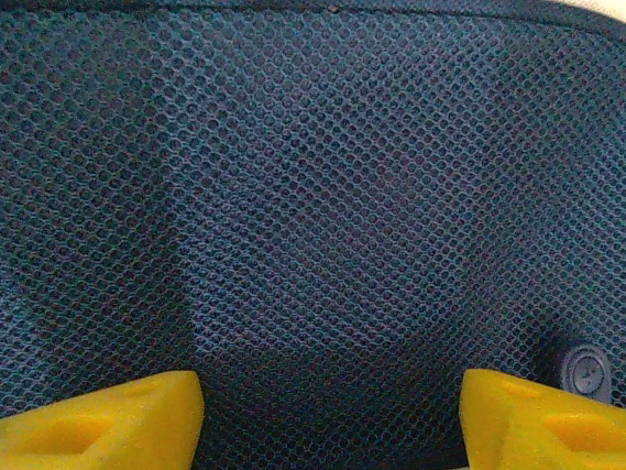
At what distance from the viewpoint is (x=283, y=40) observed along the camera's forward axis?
0.088m

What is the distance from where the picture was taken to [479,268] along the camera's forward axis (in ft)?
0.337

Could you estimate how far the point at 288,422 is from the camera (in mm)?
99

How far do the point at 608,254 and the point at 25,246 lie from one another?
5.30 inches

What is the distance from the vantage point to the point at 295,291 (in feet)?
0.316

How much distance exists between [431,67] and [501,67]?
0.056 ft

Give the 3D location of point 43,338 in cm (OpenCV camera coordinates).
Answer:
(-5.6, 2.2, 9.0)

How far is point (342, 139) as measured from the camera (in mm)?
94

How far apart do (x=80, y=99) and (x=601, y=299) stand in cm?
13.1

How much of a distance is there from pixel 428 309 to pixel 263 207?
0.149ft

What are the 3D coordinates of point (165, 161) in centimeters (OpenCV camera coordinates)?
(-3.0, -1.5, 8.8)

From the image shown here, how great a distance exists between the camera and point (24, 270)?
88mm

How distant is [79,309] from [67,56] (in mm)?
51

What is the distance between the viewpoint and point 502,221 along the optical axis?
0.334 ft

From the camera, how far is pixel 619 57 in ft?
0.326

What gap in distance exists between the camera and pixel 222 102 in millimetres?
88

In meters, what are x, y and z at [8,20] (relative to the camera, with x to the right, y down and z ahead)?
(-0.057, -0.040, 0.081)

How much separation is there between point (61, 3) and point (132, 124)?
0.025 m
